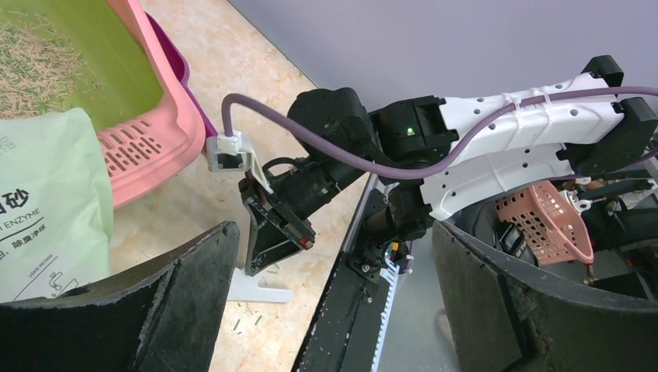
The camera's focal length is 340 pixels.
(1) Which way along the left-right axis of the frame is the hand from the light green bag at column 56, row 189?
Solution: Right.
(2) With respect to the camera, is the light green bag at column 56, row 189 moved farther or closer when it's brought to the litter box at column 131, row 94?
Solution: Farther.
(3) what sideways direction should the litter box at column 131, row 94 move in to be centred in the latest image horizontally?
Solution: Right.
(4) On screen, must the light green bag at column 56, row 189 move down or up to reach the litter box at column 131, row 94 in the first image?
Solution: Up.
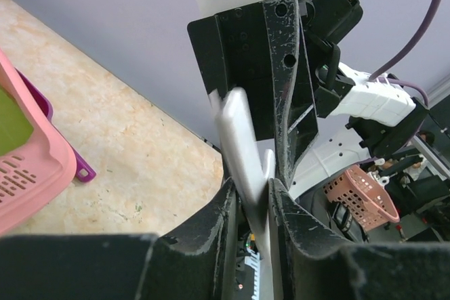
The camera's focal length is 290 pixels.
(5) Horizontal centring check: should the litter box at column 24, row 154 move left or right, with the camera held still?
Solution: Right.
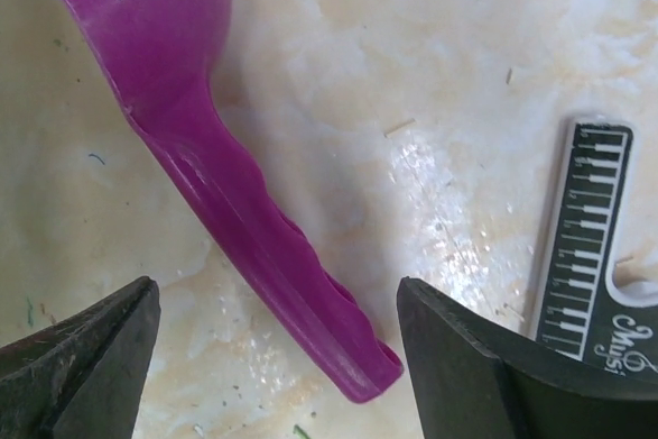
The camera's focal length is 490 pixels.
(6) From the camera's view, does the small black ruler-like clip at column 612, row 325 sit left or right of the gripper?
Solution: Right.
